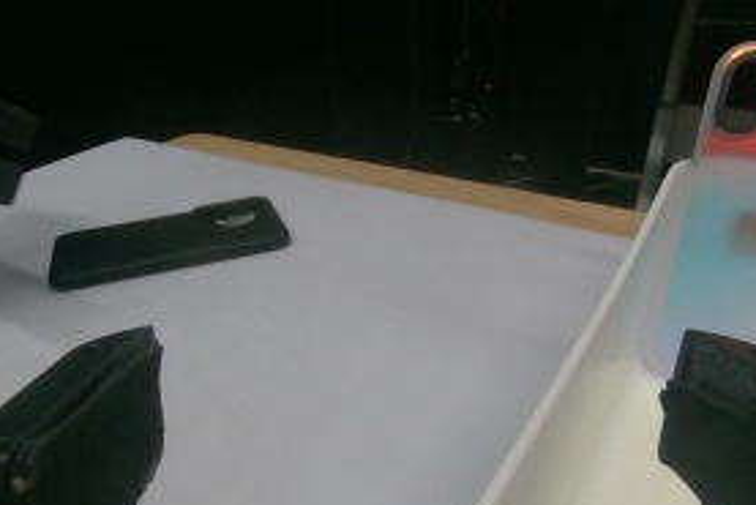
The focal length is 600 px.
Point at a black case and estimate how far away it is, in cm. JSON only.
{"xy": [170, 244], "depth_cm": 41.8}
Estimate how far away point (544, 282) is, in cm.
37.0
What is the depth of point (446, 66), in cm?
183.8
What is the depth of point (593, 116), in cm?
160.6
